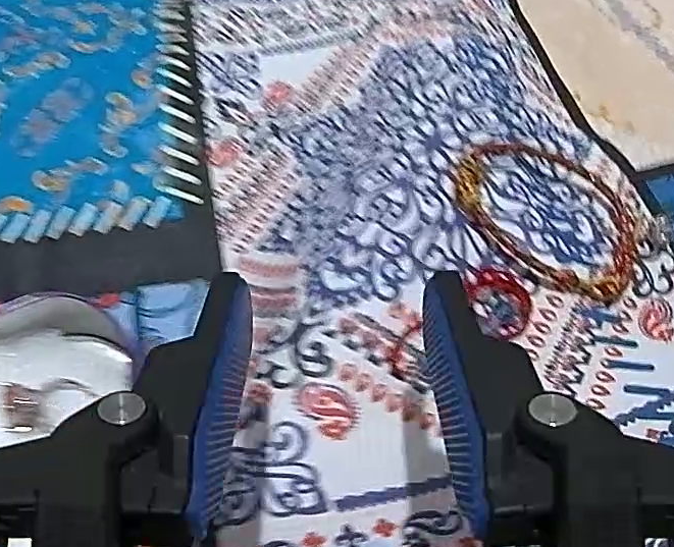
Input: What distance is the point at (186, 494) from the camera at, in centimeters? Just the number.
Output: 7.4
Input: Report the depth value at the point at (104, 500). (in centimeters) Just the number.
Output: 6.9
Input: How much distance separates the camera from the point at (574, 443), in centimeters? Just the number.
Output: 7.7
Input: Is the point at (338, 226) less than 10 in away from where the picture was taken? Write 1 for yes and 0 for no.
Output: 1
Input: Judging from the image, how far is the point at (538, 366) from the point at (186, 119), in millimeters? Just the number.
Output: 177
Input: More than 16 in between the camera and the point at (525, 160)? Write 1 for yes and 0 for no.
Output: 0
